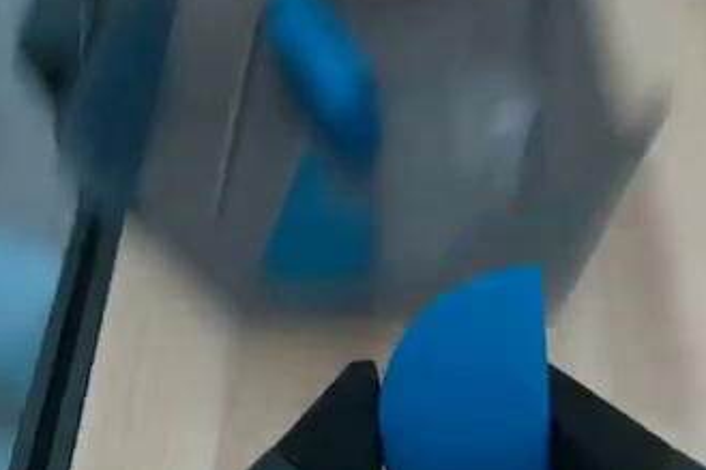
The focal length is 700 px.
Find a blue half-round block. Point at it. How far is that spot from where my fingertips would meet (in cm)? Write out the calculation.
Where the fingertips would meet: pixel (438, 388), depth: about 10.9 cm
Blue half-round block: pixel (466, 378), depth: about 8.3 cm
Ahead = object depth - fingertip depth = 8.3 - 10.9 = -2.6 cm
Right of the fingertips: about 0.1 cm
Down from the fingertips: about -0.6 cm
Straight-line distance = sqrt(ahead^2 + right^2 + down^2) = sqrt((-2.6)^2 + 0.1^2 + (-0.6)^2) = 2.7 cm
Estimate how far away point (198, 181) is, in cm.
25.2
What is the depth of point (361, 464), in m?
0.07
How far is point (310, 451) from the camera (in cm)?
7.3
